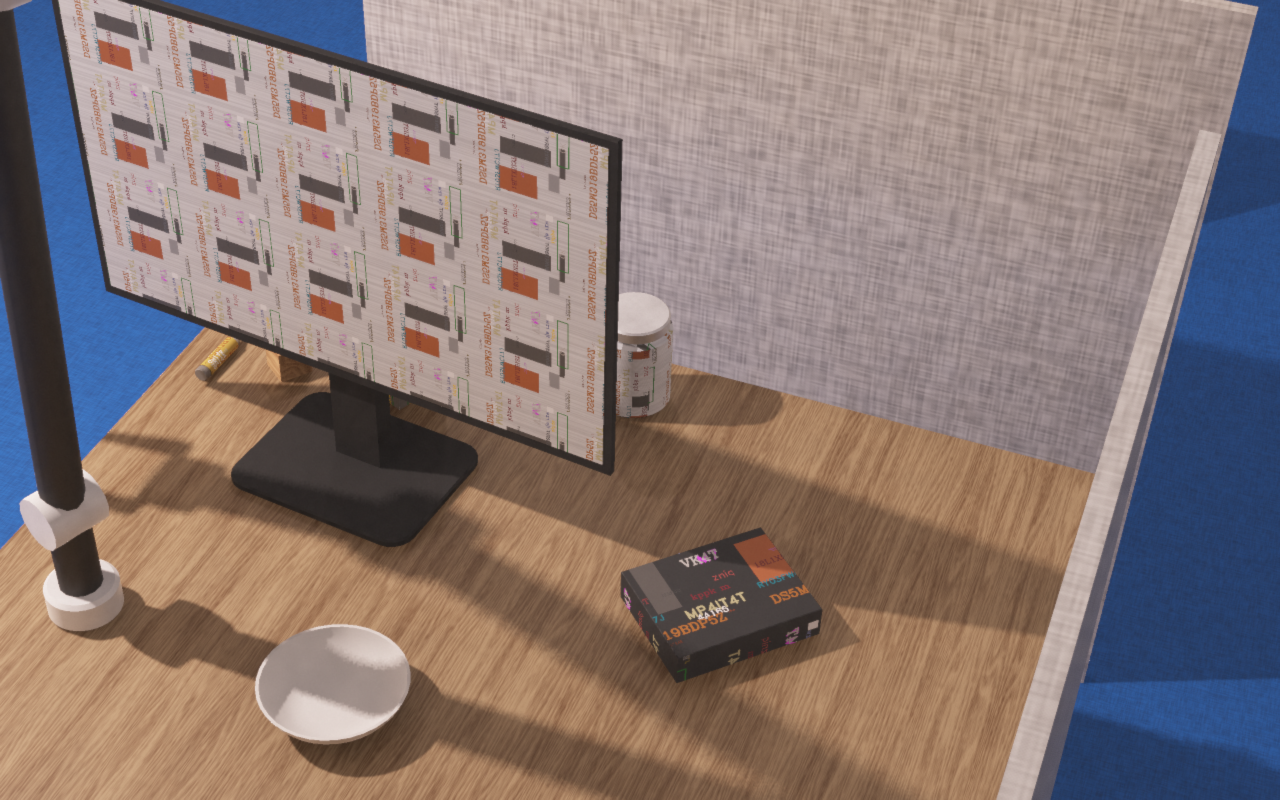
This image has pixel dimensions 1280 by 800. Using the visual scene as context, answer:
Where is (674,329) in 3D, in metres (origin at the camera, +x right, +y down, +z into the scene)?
(0.046, -0.093, 2.553)

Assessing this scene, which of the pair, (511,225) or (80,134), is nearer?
(511,225)

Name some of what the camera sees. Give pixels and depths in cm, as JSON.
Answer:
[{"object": "monitor", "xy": [354, 249], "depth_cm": 183.7}, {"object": "box", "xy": [720, 604], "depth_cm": 185.2}]

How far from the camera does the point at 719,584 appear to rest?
187.3 centimetres

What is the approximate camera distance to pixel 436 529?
197.2 cm

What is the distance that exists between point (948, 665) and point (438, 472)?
1.849 ft

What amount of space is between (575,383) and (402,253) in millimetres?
203

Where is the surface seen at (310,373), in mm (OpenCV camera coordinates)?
(-368, -30, 2159)

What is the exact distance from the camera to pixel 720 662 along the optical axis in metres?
1.831

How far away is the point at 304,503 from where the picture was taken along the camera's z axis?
1.982 meters

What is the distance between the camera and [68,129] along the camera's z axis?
12.069ft

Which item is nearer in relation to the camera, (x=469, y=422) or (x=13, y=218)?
(x=13, y=218)

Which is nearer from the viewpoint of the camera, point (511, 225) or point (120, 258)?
point (511, 225)

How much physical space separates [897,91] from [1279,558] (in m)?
1.095

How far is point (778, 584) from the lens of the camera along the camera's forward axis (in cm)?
187.5

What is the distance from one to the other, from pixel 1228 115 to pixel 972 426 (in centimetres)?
55.4

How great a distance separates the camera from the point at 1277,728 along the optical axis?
2.616m

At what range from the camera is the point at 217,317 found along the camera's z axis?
1.992 metres
